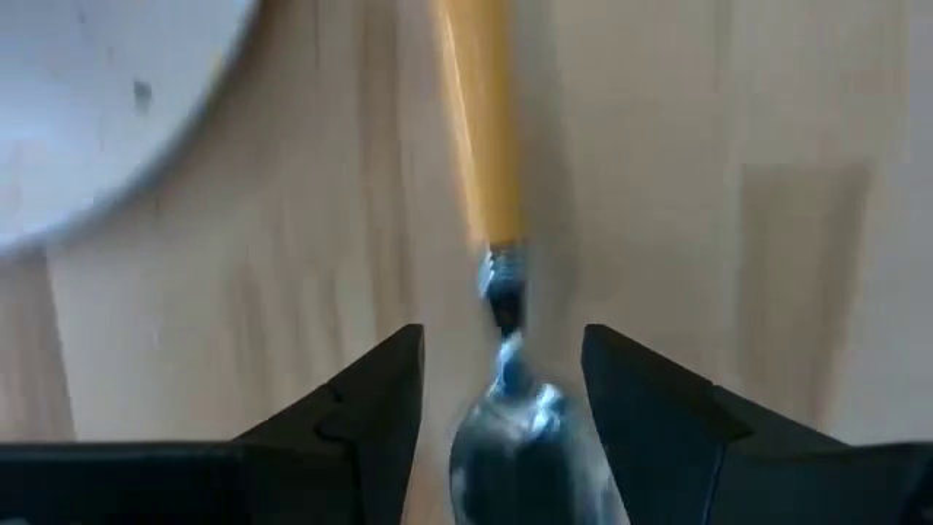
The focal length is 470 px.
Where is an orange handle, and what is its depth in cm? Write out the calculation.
Position in the image: (493, 108)
Endpoints: (452, 124), (514, 119)
Size in the image = sqrt((514 - 452)^2 + (124 - 119)^2) = 62 px
Physical size: about 1.5 cm
Distance from the camera = focal length * physical size / size in the image = 470 * 1.5 / 62 = 11.4 cm
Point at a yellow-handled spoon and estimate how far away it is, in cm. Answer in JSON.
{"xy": [529, 468], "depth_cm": 12.6}
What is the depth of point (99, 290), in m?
0.127
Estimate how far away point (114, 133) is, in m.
0.118
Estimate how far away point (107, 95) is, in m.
0.118
